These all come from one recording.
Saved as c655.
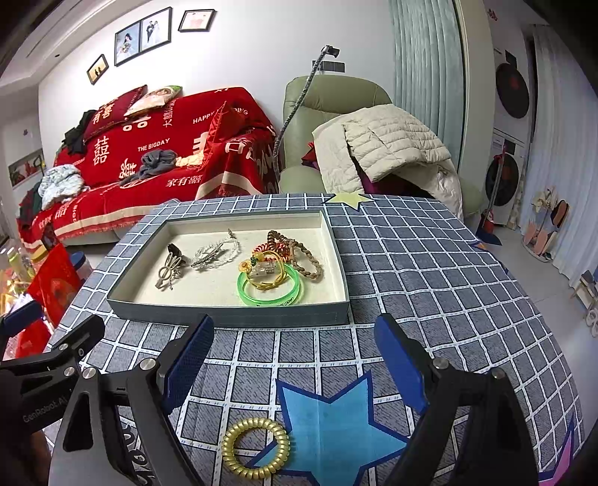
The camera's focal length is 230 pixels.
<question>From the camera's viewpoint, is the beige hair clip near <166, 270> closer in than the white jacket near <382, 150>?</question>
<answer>yes</answer>
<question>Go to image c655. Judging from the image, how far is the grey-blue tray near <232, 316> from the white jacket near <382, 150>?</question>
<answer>662 millimeters</answer>
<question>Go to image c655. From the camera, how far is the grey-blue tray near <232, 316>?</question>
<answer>220 millimeters</answer>
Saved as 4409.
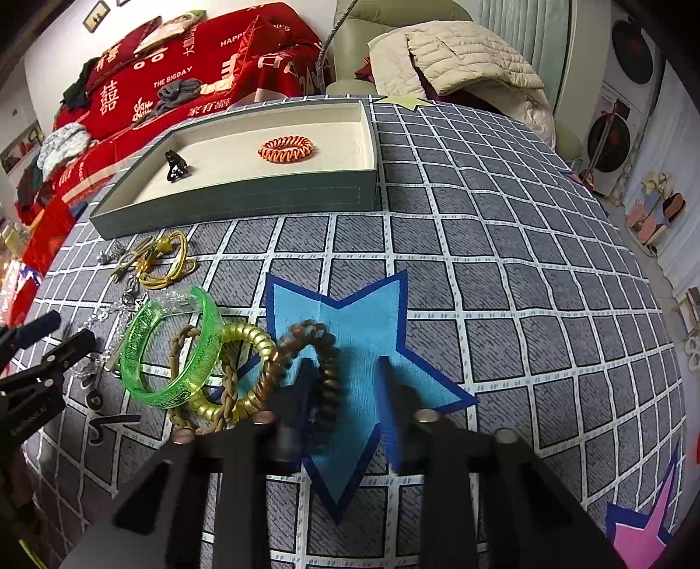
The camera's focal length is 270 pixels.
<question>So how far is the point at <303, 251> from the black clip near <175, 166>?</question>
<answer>225 millimeters</answer>
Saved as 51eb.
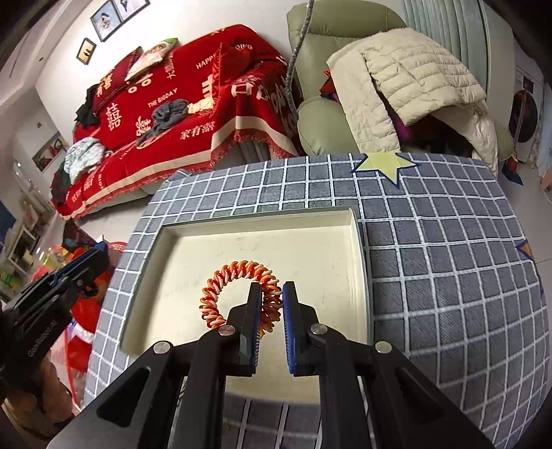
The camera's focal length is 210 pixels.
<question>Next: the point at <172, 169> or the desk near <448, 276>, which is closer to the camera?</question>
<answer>the desk near <448, 276></answer>
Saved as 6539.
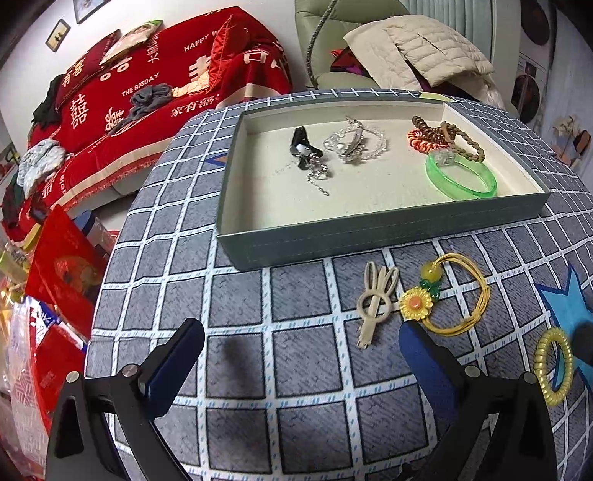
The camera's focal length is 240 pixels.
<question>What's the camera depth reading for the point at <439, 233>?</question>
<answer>143 millimeters</answer>
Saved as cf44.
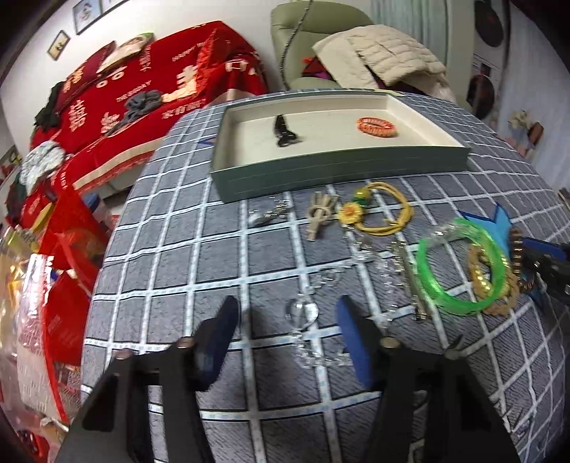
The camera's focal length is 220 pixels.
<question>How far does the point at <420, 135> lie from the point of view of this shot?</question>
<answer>258 millimeters</answer>
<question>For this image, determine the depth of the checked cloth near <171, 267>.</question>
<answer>156 millimeters</answer>
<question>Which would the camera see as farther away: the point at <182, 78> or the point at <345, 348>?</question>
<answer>the point at <182, 78></answer>
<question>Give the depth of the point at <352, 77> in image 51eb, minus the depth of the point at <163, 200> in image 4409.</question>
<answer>295 millimeters</answer>
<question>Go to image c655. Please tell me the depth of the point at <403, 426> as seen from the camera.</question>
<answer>137 millimeters</answer>
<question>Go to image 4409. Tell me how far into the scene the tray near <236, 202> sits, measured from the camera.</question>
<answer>185 millimeters</answer>
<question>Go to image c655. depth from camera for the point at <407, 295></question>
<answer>261 millimeters</answer>
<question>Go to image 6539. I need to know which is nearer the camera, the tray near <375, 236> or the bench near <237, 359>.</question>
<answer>the bench</answer>
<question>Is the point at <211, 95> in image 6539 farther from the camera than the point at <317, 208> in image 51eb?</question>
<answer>yes</answer>
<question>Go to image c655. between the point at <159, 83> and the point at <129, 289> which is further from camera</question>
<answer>the point at <159, 83></answer>
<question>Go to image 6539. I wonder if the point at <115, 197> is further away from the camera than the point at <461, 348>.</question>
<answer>yes</answer>
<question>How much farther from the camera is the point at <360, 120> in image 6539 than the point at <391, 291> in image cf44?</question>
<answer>147 millimeters</answer>
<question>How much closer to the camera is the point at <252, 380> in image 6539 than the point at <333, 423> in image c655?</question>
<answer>43 millimeters</answer>
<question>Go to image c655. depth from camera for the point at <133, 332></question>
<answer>221 millimeters</answer>
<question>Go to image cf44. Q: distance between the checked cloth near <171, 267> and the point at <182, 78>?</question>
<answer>1541 millimeters</answer>
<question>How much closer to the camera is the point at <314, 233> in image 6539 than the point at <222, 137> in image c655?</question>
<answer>945 millimeters</answer>
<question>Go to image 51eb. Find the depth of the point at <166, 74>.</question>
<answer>1097 millimeters</answer>
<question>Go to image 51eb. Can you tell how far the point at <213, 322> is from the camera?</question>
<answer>119 millimeters</answer>
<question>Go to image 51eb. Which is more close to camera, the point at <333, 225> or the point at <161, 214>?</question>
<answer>the point at <333, 225></answer>
